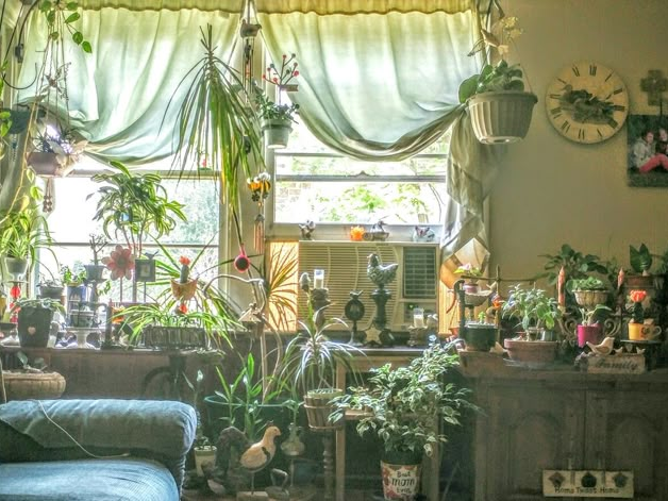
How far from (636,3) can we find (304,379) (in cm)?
250

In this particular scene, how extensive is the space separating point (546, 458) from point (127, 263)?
2028 millimetres

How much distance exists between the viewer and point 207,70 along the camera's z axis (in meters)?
3.77

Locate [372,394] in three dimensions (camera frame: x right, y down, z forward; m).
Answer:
(0.17, 0.64, 3.60)

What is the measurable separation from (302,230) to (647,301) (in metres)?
1.66

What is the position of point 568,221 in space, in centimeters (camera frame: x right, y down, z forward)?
(118, -14, 408)

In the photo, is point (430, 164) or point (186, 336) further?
point (430, 164)

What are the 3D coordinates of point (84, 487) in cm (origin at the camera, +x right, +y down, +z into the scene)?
(-71, 67, 230)

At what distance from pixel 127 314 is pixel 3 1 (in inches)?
65.0

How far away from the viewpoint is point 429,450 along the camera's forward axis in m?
3.19

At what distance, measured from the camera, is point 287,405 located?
3.60 m

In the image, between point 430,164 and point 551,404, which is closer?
point 551,404

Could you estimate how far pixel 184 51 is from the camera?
162 inches

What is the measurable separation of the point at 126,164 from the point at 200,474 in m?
1.57

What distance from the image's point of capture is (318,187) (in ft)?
13.8

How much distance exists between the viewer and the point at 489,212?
4.06m

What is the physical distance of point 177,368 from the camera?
3.67 meters

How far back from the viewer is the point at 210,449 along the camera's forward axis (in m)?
3.64

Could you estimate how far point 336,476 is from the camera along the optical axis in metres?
3.58

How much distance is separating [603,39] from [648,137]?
542 millimetres
